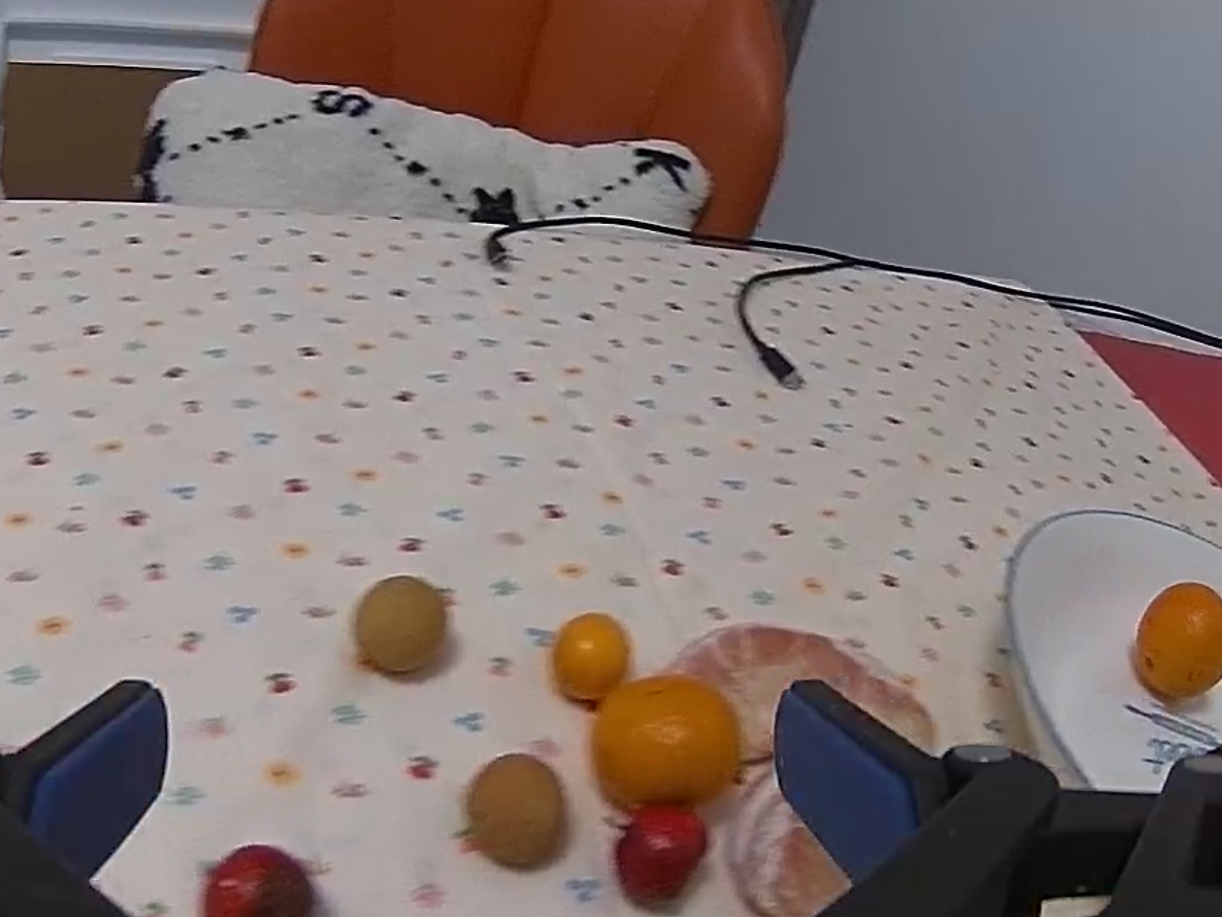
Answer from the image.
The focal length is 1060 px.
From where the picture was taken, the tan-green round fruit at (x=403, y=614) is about 28.5 centimetres away.
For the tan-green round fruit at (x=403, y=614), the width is 2.5 centimetres.
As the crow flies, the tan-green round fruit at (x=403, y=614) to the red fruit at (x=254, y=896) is 9.8 centimetres.
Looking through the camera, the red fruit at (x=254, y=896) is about 20.4 centimetres away.
